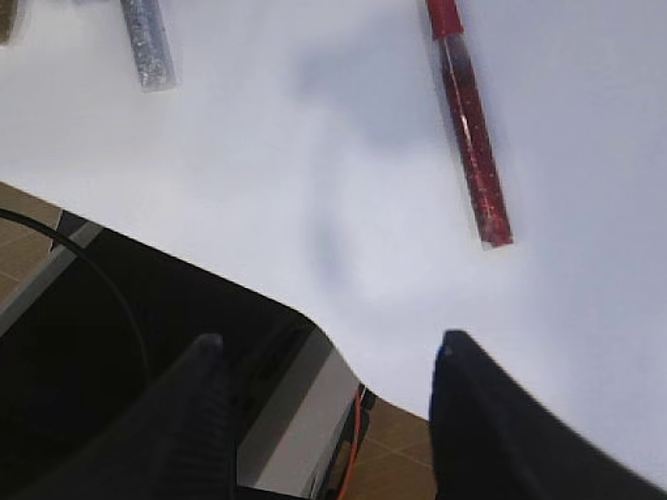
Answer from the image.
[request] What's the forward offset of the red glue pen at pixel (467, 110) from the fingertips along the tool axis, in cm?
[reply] 17.8 centimetres
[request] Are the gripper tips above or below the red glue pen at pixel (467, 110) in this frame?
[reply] Below
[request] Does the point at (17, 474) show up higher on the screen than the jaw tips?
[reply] No
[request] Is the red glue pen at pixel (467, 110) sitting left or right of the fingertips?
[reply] Right
